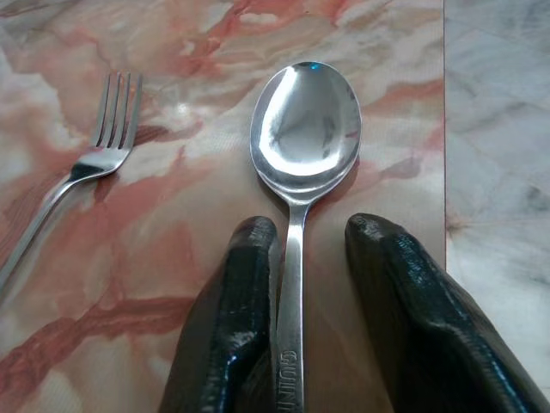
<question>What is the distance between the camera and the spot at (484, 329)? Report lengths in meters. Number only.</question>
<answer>0.060</answer>
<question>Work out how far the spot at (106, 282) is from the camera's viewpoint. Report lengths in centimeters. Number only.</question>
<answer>11.3</answer>
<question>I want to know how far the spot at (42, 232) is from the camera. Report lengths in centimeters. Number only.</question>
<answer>13.0</answer>
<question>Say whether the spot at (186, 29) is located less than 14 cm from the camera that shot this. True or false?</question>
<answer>false</answer>
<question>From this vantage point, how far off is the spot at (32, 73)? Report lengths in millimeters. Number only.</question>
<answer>209</answer>
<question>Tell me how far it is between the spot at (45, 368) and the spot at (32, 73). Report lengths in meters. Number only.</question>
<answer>0.185</answer>
